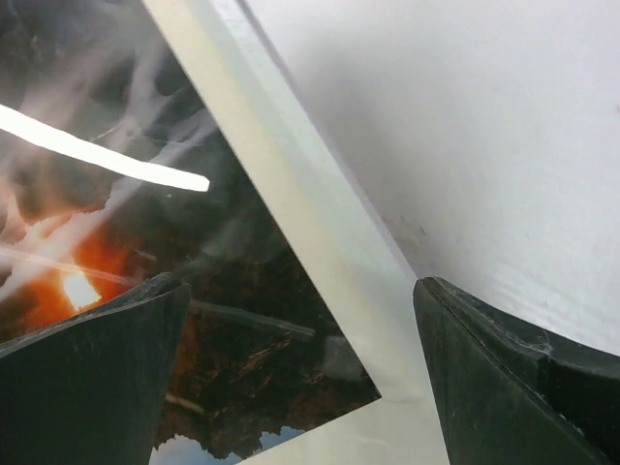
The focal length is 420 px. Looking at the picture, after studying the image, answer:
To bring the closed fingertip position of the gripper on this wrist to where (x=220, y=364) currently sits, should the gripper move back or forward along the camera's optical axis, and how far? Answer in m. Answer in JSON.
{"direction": "forward", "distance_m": 0.067}

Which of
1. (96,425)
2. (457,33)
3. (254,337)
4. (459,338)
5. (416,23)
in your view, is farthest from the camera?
(416,23)

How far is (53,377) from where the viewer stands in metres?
0.07

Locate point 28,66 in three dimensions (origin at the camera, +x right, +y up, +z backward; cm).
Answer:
(-16.7, 9.9, -24.5)

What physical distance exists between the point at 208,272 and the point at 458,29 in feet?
0.85

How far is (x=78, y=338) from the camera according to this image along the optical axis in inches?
3.37

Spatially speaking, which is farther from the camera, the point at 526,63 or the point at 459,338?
the point at 526,63

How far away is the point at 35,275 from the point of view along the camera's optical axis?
25.6 cm

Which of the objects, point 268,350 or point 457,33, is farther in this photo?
point 457,33

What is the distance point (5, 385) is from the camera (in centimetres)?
6.0

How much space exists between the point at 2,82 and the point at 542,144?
329 millimetres

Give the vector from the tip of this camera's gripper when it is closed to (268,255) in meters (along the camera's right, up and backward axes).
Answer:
(-0.016, 0.007, -0.054)

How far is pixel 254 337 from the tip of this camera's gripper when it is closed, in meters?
0.07

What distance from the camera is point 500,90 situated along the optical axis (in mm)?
278

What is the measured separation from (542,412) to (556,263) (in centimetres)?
17.8

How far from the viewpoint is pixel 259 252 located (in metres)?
0.21

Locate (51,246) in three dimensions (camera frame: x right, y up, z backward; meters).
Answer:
(-0.155, -0.008, -0.250)

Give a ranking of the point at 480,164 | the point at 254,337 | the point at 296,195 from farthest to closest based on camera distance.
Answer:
the point at 480,164
the point at 254,337
the point at 296,195

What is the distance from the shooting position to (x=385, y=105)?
0.33m

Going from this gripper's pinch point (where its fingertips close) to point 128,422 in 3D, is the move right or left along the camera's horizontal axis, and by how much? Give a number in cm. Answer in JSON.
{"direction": "left", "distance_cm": 4.0}

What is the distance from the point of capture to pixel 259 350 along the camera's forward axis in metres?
0.21

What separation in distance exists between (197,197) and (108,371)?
13.4 centimetres

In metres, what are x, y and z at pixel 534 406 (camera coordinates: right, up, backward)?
(0.039, -0.030, -0.073)

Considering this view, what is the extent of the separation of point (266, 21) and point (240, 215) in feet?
1.21

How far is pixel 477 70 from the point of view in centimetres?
29.4

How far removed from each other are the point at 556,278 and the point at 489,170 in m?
0.08

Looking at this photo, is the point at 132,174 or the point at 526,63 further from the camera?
the point at 526,63
